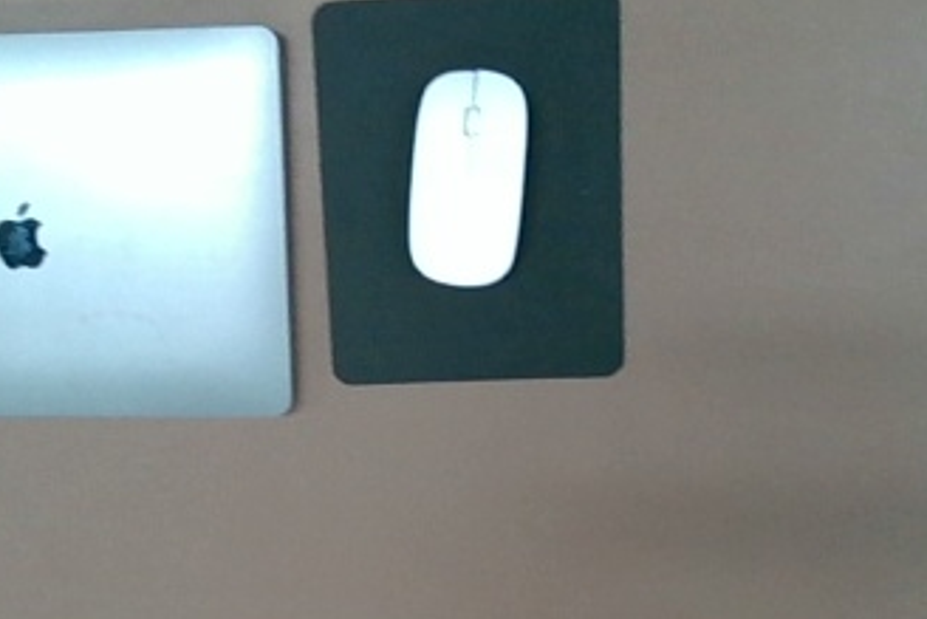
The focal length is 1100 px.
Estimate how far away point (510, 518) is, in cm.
63.3
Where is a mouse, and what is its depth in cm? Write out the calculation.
Pixel: (464, 202)
Edge pixels: (460, 287), (475, 70)
Apparent size = sqrt((475 - 460)**2 + (287 - 70)**2) = 218 px
Actual size ~ 11.5 cm
Distance from the camera = focal length * actual size / apparent size = 1100 * 11.5 / 218 = 58.0 cm
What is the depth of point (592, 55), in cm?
58.0
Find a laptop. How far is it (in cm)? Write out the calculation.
Pixel: (21, 224)
Edge pixels: (10, 33), (22, 415)
Apparent size = sqrt((22 - 10)**2 + (415 - 33)**2) = 382 px
Actual size ~ 21.2 cm
Distance from the camera = focal length * actual size / apparent size = 1100 * 21.2 / 382 = 61.0 cm
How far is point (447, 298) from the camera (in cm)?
61.0
